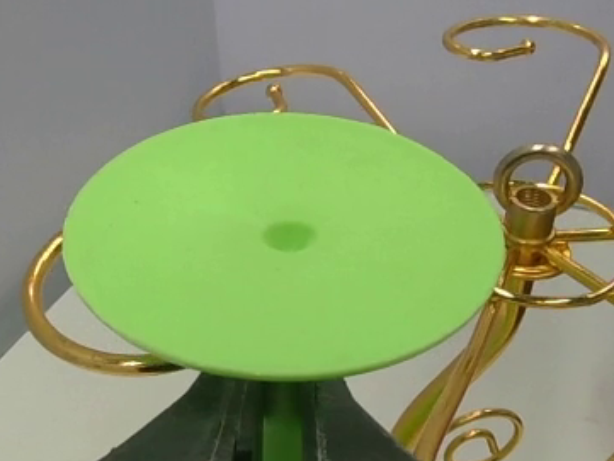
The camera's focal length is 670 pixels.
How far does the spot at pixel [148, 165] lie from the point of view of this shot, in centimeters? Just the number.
13.3
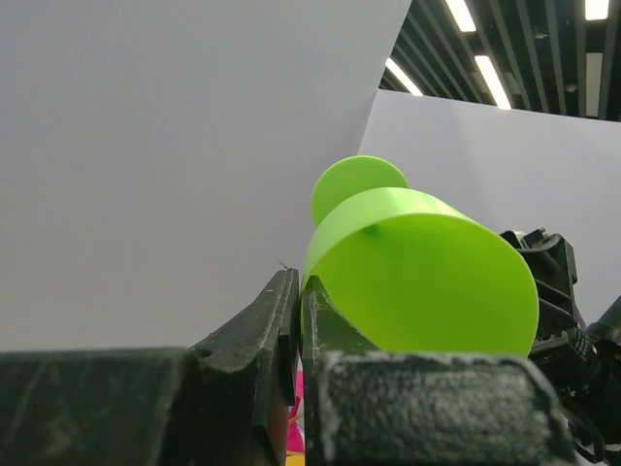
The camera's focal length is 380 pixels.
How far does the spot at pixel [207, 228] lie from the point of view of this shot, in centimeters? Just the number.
75.1
